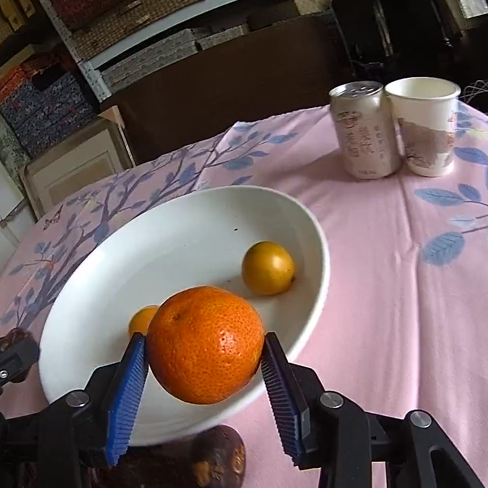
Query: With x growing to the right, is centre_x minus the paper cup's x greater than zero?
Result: no
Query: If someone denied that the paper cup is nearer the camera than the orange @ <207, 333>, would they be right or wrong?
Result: right
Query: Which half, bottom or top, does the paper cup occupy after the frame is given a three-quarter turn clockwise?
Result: top
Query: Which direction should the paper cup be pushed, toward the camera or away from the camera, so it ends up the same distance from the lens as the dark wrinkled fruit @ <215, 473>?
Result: toward the camera
